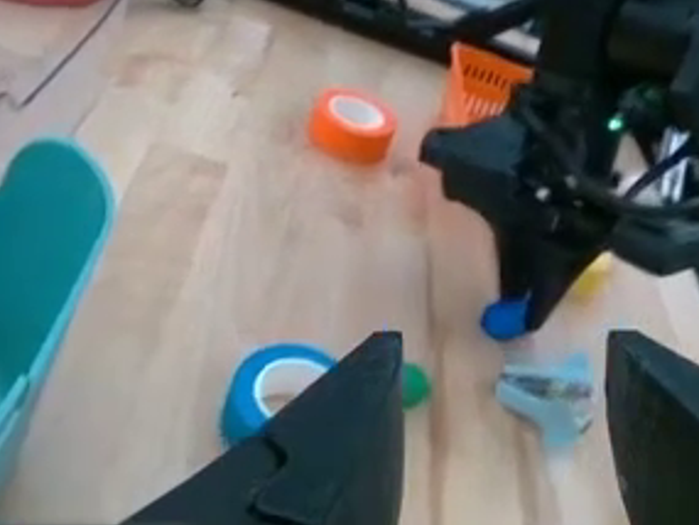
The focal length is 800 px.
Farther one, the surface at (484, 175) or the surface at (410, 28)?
The surface at (410, 28).
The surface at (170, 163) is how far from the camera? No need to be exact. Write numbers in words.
Twenty inches.
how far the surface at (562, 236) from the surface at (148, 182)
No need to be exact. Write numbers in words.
Nine inches.
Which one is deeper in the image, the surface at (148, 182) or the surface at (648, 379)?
The surface at (148, 182).
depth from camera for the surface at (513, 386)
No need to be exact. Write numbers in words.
Seventeen inches.
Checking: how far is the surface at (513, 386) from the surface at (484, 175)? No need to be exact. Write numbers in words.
Five inches.
